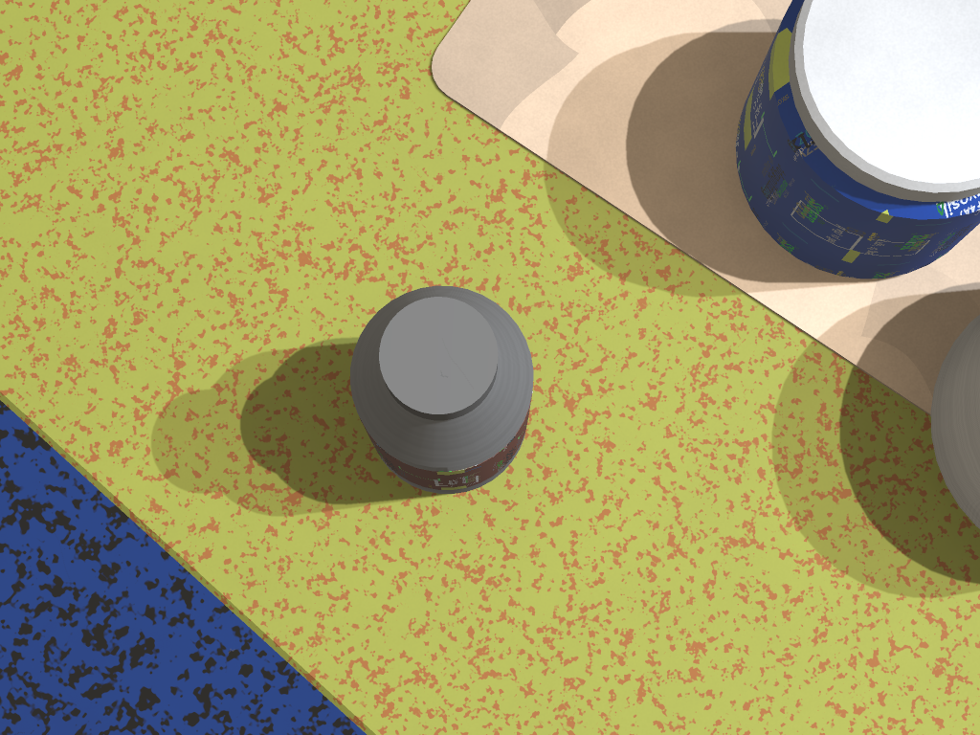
Operator: Could you tell me how far apart the point at (843, 25) and the bottle located at (443, 388) really are?
A: 142 mm
B: 296 mm
Robot: A
Operator: For this image, is the camera closer to the bottle located at (443, 388) or not, when compared with the point at (744, 148)?
A: No
B: Yes
Robot: B
Operator: Distance of the point at (365, 3) from the lens?
A: 390 mm
B: 668 mm
Robot: B
Operator: am i right that the point at (962, 250) is further from camera than the point at (441, 415)
A: Yes
B: No
Robot: A
Operator: Measure the straight-line distance from the point at (744, 148) to the point at (441, 415).
A: 264 mm
B: 158 mm
Robot: B
Operator: What's the distance from my viewpoint to the point at (74, 347)?
A: 652 mm
B: 1913 mm
C: 1117 mm
D: 381 mm
Robot: A
Operator: distance from camera to the point at (737, 147)?
A: 338 mm
B: 176 mm
C: 649 mm
Robot: C
